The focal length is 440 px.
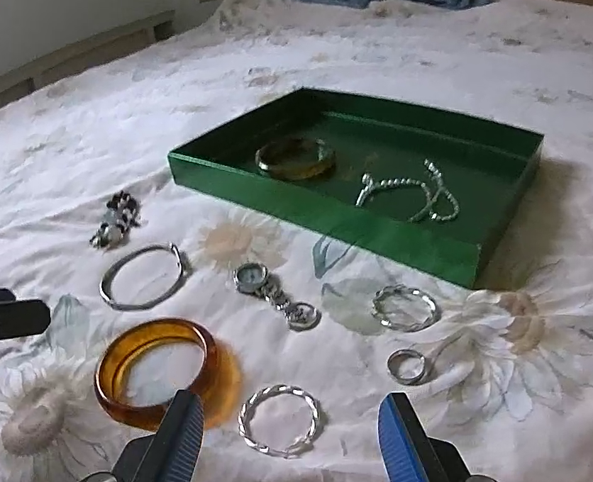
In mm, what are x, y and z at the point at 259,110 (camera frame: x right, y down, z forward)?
(-41, -149, 481)

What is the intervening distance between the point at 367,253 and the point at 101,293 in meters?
0.194

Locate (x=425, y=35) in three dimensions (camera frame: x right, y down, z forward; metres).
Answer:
(0.335, -0.548, 1.029)

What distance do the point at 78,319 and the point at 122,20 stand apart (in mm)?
1977

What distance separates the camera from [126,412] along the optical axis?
0.201m

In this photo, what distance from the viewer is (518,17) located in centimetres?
114.8

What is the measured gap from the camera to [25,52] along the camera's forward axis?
1.343 meters

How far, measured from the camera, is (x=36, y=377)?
0.770 feet

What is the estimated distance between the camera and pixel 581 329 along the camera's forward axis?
21.0 centimetres

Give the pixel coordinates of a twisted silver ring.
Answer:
(279,419)

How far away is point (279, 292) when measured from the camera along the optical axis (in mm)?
275

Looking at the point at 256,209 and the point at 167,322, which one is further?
the point at 256,209

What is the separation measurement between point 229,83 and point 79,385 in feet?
2.015

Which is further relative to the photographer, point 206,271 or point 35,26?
point 35,26

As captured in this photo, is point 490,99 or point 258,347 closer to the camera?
point 258,347

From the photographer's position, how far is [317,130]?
485 mm

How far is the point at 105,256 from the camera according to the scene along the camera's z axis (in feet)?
1.101

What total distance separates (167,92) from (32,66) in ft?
3.601
